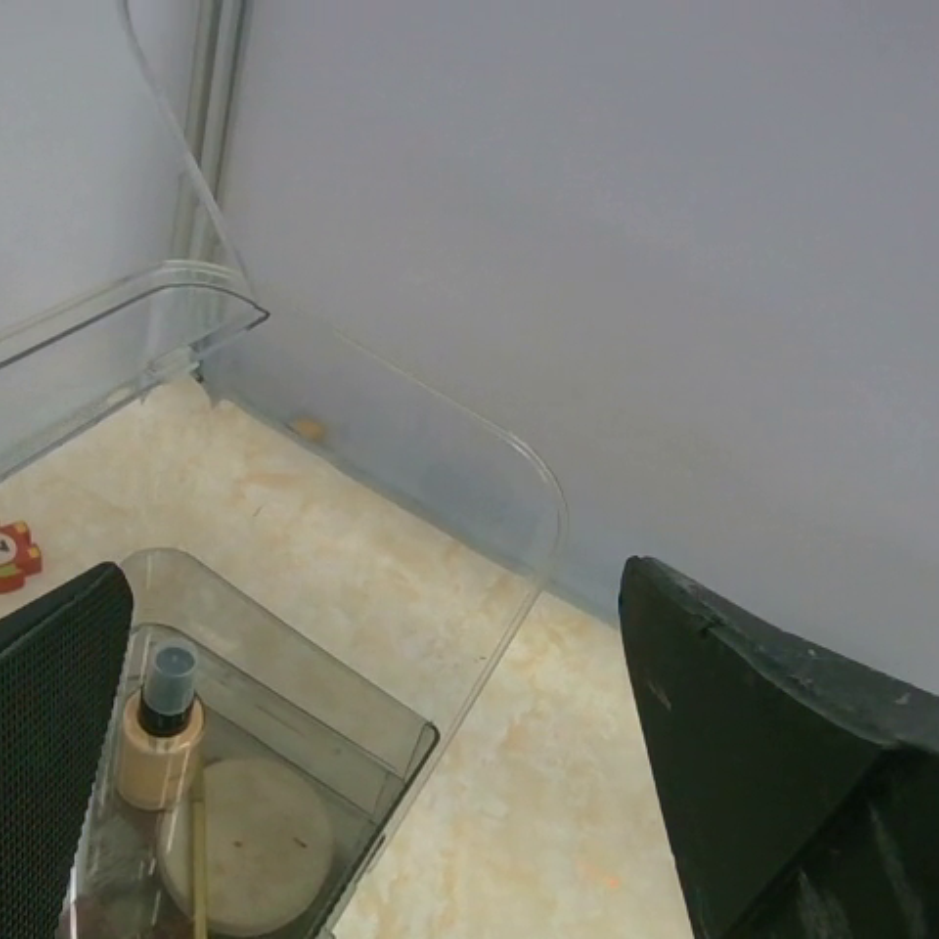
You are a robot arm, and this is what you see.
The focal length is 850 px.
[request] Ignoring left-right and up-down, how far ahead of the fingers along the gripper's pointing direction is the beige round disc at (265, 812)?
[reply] Looking down the gripper's axis, the fingertips are behind the beige round disc at (265, 812) by 6.6cm.
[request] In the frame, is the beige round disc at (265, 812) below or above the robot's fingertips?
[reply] In the frame, the beige round disc at (265, 812) is below the robot's fingertips.
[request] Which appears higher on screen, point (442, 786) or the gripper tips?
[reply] In the image, the gripper tips appear higher than point (442, 786).
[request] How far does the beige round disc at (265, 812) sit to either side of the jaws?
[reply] For the fingers to line up with the beige round disc at (265, 812), the hand should shift 5.7cm left.
